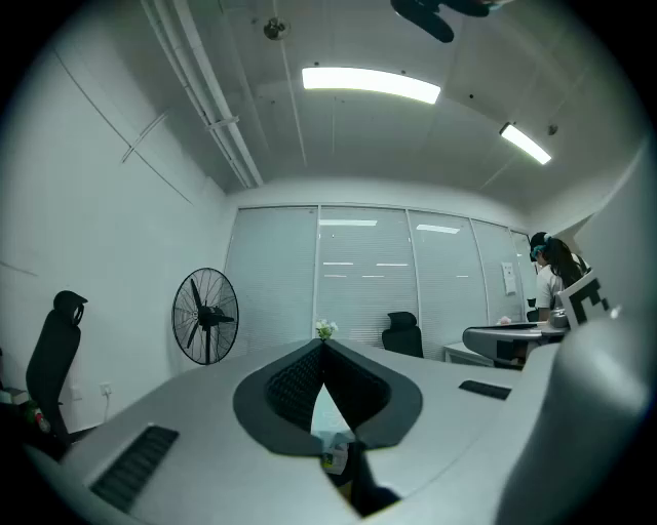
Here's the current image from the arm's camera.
Input: Tell me how far it is between pixel x=303, y=273 and pixel x=297, y=177. Use m.
Output: 1.34
Input: Compute the depth of pixel x=190, y=247 in camera coordinates. Use m.
Output: 1.32
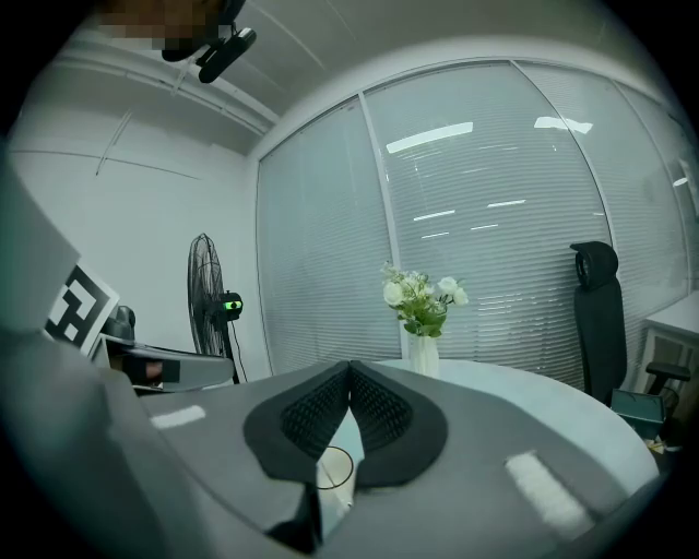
Input: Tell me how far it is between pixel x=292, y=313 and pixel x=416, y=188. Use m.
Output: 1.01
Input: Compute the depth of pixel x=292, y=313 in camera coordinates. Use m.
Output: 1.05
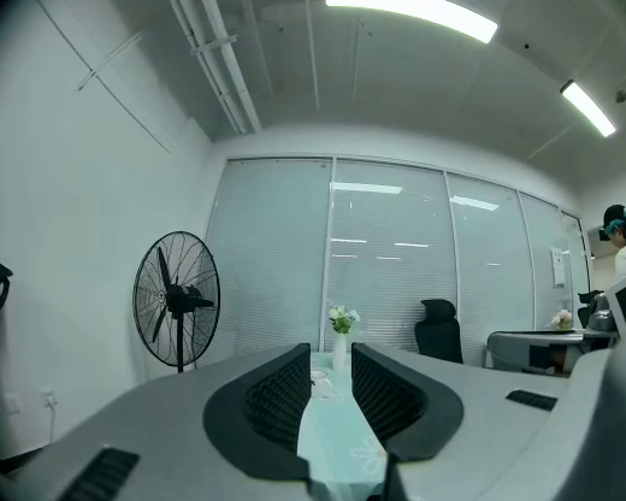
Input: Tell me how far it is between pixel x=289, y=93 and pixel x=385, y=189. Use m.
Output: 1.77
Input: Compute the depth of pixel x=426, y=354 in camera coordinates. Use m.
Output: 0.91
